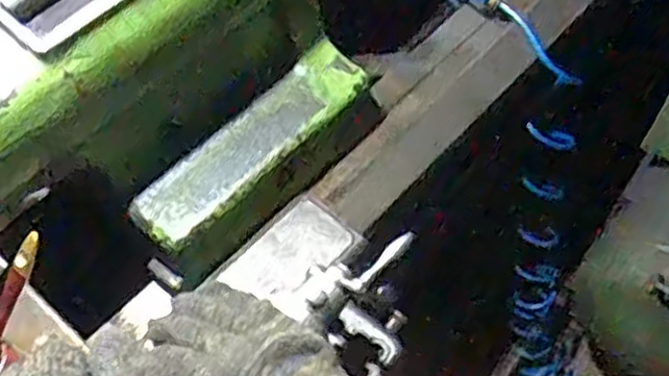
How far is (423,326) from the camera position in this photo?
1.359 m

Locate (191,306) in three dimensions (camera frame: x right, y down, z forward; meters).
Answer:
(-0.108, 0.090, 0.569)

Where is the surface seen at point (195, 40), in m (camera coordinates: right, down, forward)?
(-0.138, -0.147, 0.743)

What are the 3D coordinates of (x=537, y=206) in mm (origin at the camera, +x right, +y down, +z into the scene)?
(310, 29, 1142)

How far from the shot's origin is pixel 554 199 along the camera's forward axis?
112.9 centimetres

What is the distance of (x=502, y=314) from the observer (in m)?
1.336

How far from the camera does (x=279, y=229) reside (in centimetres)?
76.8

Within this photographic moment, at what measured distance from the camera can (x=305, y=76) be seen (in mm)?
820

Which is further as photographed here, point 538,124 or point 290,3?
point 538,124

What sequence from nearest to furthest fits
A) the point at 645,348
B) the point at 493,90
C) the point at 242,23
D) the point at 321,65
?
1. the point at 242,23
2. the point at 321,65
3. the point at 493,90
4. the point at 645,348

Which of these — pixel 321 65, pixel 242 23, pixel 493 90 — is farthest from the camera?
pixel 493 90

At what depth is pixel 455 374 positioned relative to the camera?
142.3cm

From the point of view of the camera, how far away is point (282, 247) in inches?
29.80

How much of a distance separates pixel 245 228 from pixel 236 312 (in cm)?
20.6

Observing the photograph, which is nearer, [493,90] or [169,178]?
[169,178]

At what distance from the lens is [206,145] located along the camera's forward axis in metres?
0.780

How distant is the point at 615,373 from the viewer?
1.379 meters

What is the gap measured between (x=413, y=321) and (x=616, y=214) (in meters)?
0.406

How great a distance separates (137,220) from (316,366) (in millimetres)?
300

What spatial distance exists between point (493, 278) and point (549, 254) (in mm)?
104

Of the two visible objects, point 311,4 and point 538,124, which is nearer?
point 311,4

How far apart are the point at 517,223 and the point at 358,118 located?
0.400 m

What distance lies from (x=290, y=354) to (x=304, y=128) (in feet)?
1.081
